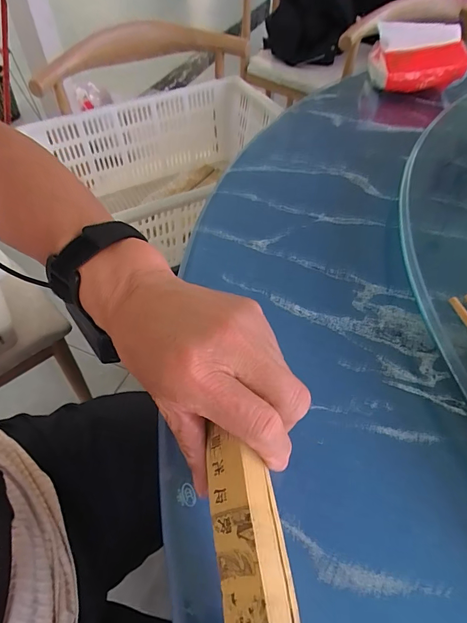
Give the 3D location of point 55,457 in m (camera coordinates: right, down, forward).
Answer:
(-0.204, 0.167, 0.438)

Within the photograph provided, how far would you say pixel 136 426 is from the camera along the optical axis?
0.475m

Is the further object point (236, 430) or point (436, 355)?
point (436, 355)

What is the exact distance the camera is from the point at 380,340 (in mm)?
324

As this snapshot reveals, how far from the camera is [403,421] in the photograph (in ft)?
0.914

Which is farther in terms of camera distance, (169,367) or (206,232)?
(206,232)

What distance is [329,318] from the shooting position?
0.336m

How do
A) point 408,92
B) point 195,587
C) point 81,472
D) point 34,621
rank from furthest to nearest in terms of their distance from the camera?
point 408,92
point 81,472
point 34,621
point 195,587

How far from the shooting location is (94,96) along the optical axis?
1.848 metres

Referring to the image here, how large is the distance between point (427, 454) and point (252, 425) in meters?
0.145

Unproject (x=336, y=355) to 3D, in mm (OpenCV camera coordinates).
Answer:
(79, 35, 312)

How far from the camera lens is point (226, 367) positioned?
20.0 centimetres

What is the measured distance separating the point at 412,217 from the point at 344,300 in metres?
0.122

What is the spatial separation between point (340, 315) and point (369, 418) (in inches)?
3.62

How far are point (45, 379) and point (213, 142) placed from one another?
89.7 cm

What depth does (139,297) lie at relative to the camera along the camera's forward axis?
0.242 metres

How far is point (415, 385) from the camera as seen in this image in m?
0.299

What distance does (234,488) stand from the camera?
200mm

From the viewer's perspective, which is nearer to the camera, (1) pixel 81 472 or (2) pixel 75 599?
(2) pixel 75 599

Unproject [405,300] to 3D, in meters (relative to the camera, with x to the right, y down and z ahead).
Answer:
(0.148, -0.009, 0.352)

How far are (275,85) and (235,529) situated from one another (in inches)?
69.82

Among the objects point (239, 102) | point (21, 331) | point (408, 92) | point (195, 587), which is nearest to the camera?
point (195, 587)

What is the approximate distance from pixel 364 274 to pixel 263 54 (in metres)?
1.740
